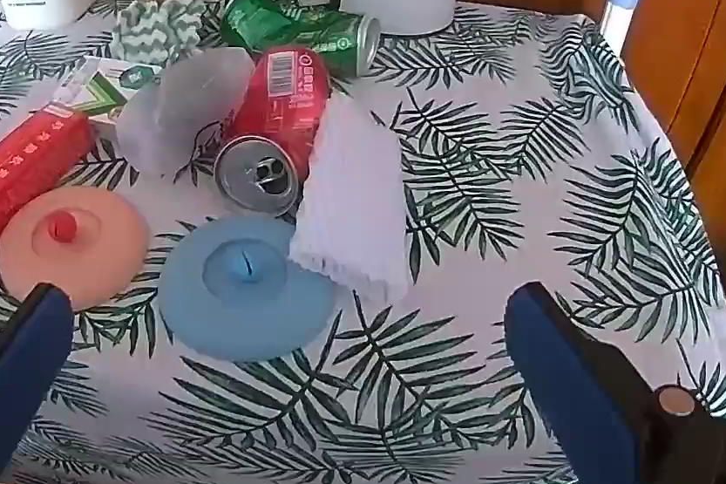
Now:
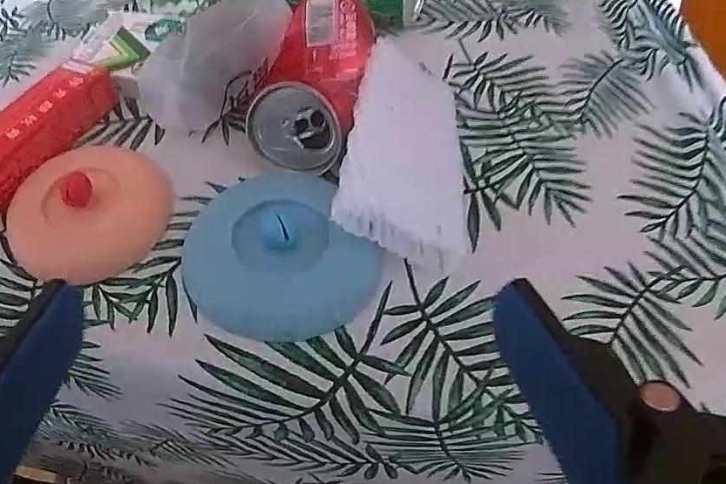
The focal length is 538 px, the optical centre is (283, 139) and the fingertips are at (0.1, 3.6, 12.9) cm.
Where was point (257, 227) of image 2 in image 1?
[224, 263]
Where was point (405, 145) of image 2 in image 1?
[355, 190]
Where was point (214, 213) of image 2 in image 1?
[186, 249]
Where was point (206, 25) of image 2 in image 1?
[178, 79]
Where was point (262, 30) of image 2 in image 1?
[228, 85]
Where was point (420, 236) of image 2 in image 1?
[367, 272]
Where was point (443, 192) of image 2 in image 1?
[387, 231]
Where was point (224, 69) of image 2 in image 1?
[194, 119]
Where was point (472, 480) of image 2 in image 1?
out of view
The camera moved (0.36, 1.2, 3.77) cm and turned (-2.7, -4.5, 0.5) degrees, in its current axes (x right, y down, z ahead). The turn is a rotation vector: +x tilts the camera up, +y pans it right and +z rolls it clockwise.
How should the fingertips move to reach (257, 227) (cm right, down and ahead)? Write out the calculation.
In image 1: (224, 263)
Lens distortion: too large to triangulate
Estimated depth: about 25.9 cm
Right of the camera = (x - centre x) * depth / focal length = (257 - 283) * 25.9 / 538 = -1.3 cm
Down from the camera = (y - centre y) * depth / focal length = (227 - 139) * 25.9 / 538 = 4.2 cm
Offset = (right, down, depth) - fingertips = (-1.3, 4.2, 25.9) - (0.1, 3.6, 12.9) = (-1.4, 0.6, 13.0) cm
If I closed now, would that point be between the fingertips? no
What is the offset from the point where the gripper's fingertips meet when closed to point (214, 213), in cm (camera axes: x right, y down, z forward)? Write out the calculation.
In image 1: (186, 249)
Lens distortion: too large to triangulate
Estimated depth: about 27.2 cm
Right of the camera = (x - centre x) * depth / focal length = (214 - 283) * 27.2 / 538 = -3.5 cm
Down from the camera = (y - centre y) * depth / focal length = (213 - 139) * 27.2 / 538 = 3.7 cm
Offset = (right, down, depth) - fingertips = (-3.5, 3.7, 27.2) - (0.1, 3.6, 12.9) = (-3.6, 0.1, 14.3) cm
If I closed now, would that point be between the fingertips? no
